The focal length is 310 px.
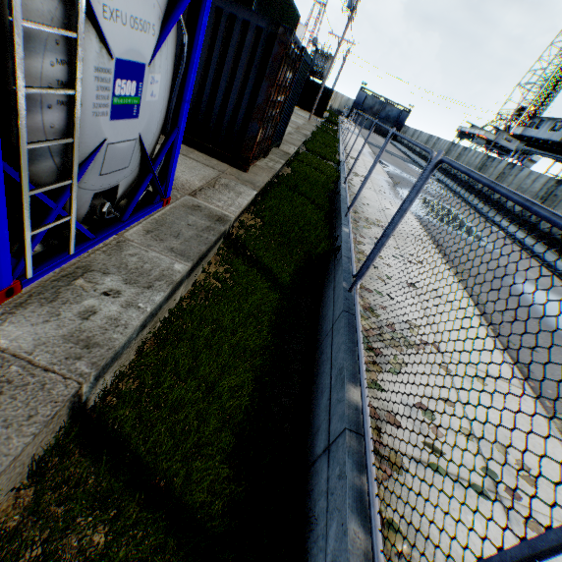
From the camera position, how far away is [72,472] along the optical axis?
211 cm

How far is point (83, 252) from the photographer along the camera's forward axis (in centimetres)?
324

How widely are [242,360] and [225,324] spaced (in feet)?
1.76

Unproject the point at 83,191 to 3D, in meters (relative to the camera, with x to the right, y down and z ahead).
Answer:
(-1.94, -0.88, 3.00)

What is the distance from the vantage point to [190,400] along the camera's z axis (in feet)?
10.4

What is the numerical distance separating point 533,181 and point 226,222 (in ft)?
86.8

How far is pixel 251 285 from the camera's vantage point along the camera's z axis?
5097 millimetres

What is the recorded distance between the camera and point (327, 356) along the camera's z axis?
4.20 metres

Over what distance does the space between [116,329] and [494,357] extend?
5.42 m

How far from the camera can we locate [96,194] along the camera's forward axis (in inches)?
138

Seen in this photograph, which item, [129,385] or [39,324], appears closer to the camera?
[39,324]

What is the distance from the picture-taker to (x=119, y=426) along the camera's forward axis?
2.38m

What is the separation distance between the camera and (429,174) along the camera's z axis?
3856mm

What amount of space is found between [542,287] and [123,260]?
13.4 metres

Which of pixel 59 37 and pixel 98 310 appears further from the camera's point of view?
pixel 98 310

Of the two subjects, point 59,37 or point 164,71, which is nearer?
point 59,37

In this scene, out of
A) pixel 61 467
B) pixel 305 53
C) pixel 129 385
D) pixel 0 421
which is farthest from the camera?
pixel 305 53

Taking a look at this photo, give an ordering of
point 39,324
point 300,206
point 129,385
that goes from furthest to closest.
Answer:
point 300,206
point 129,385
point 39,324

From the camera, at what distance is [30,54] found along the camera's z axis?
1.98 m

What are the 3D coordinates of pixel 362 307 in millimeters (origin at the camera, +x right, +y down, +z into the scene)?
(1143, 374, 4523)

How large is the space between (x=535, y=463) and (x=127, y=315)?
449 centimetres

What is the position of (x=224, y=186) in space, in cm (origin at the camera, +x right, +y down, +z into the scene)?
(-119, -198, 654)

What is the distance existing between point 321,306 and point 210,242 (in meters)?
2.43
